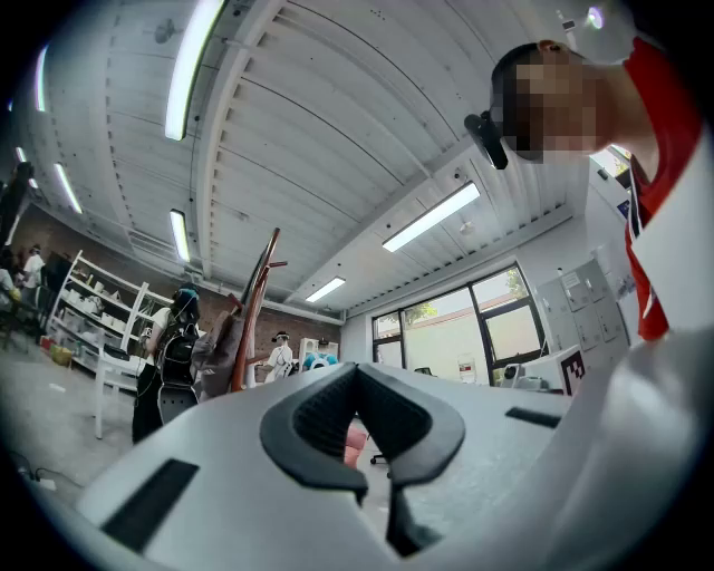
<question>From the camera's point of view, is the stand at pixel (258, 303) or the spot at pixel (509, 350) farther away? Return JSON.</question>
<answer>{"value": "spot at pixel (509, 350)"}</answer>
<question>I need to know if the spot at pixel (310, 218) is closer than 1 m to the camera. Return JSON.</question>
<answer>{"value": false}</answer>
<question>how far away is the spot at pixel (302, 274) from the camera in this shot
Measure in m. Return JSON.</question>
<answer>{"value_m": 3.264}</answer>
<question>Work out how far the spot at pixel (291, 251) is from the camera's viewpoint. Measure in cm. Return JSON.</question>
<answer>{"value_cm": 263.4}</answer>
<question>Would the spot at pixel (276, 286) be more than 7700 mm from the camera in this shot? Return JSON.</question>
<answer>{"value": false}</answer>
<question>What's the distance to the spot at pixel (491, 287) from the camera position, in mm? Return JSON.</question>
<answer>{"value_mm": 2641}</answer>
